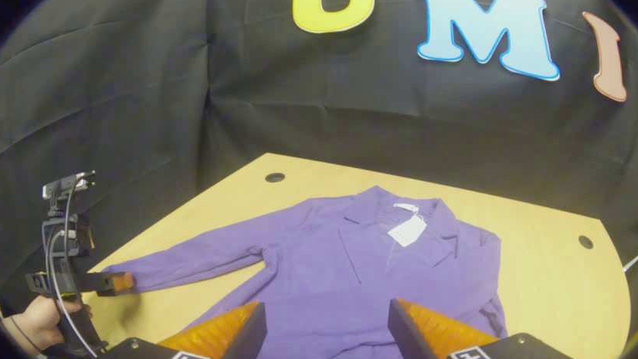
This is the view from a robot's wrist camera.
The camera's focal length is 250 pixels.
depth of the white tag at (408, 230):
40.7 cm
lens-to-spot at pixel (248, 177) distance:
63.4 cm
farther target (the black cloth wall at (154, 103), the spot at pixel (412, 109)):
the black cloth wall at (154, 103)
